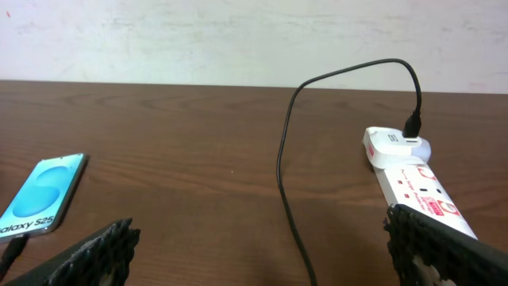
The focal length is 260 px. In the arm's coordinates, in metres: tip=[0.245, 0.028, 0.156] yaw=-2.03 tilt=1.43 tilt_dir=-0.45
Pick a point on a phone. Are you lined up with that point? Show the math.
Phone: pixel (32, 215)
Going straight down, the gripper lands: below the image
Error right in the image ≈ -0.263 m
Error up in the image ≈ 0.143 m
Image right, in the arm's axes = (cos(yaw), sin(yaw)) = (cos(-2.03), sin(-2.03)) = (-0.443, -0.896)
Image up, in the arm's axes = (-sin(yaw), cos(yaw)) = (0.896, -0.443)
Move = error right × image right + error up × image up = -0.263 × (-0.443, -0.896) + 0.143 × (0.896, -0.443) = (0.245, 0.172) m
Target = tip + move = (0.245, 0.028) + (0.245, 0.172) = (0.490, 0.200) m
Length of the move = √(0.245² + 0.172²) = 0.299 m
Lined up (within 0.02 m)? 0.299 ≥ 0.02, so no
